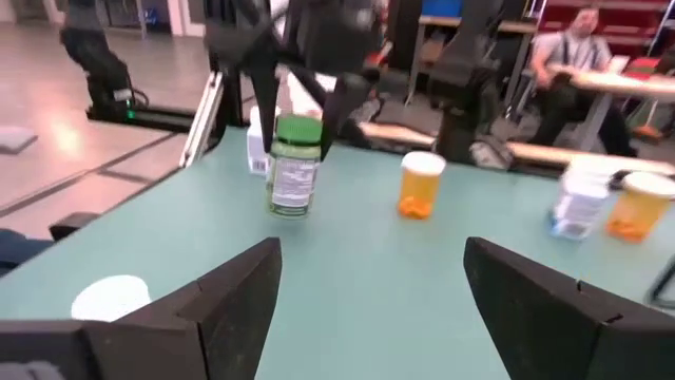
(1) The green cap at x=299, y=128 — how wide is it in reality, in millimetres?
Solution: Probably around 23 millimetres.
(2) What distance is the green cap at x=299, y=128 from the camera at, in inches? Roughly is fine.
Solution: 12 inches from the camera.
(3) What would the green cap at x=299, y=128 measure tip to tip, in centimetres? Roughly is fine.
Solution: My estimate is 4 centimetres.
